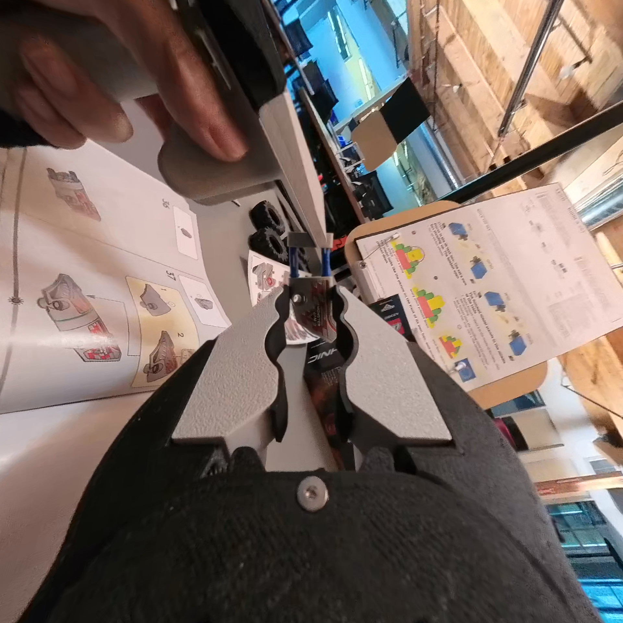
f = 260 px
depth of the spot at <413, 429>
0.065 m
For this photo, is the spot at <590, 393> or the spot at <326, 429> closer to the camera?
the spot at <326, 429>
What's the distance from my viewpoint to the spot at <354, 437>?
0.073 m
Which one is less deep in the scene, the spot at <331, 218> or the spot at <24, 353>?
the spot at <24, 353>
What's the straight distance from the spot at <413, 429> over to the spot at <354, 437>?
0.017 m
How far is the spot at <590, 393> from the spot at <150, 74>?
7.365 m
